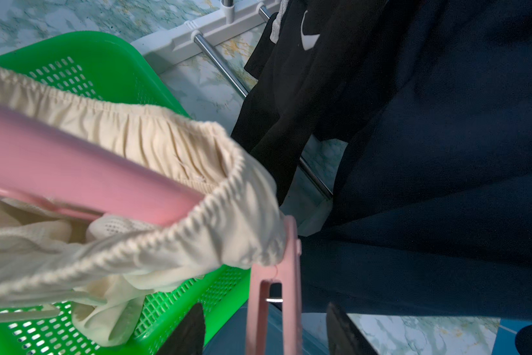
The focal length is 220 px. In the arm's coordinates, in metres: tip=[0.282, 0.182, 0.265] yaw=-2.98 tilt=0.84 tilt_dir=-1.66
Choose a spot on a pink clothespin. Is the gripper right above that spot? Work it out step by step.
Pink clothespin: pixel (283, 273)
Where the gripper would land: (261, 314)
Offset right in the image ≈ 0.008 m
Offset up in the image ≈ 0.016 m
Image right, in the arm's axes = (cos(yaw), sin(yaw)) = (cos(-2.98), sin(-2.98)) = (-0.987, -0.161)
Image up, in the arm's axes = (-sin(yaw), cos(yaw)) = (0.161, -0.987)
Move = offset right × image right + offset up × image up = 0.008 × (-0.987, -0.161) + 0.016 × (0.161, -0.987) = (-0.005, -0.017) m
Goal = tip + move = (0.282, 0.182) + (-0.005, -0.017) = (0.277, 0.165) m
Length of the move = √((-0.005)² + (-0.017)²) = 0.018 m
Lined up (within 0.02 m)? 0.018 < 0.02, so yes
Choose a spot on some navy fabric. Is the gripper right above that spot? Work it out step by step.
Navy fabric: pixel (482, 160)
Where the gripper would land: (261, 314)
Offset right in the image ≈ 0.154 m
Offset up in the image ≈ 0.086 m
Image right, in the arm's axes = (cos(yaw), sin(yaw)) = (cos(-2.98), sin(-2.98)) = (-0.987, -0.161)
Image up, in the arm's axes = (-sin(yaw), cos(yaw)) = (0.161, -0.987)
Move = offset right × image right + offset up × image up = 0.154 × (-0.987, -0.161) + 0.086 × (0.161, -0.987) = (-0.138, -0.110) m
Goal = tip + move = (0.282, 0.182) + (-0.138, -0.110) = (0.144, 0.072) m
Length of the move = √((-0.138)² + (-0.110)²) = 0.176 m
Lined up (within 0.02 m)? 0.176 ≥ 0.02, so no
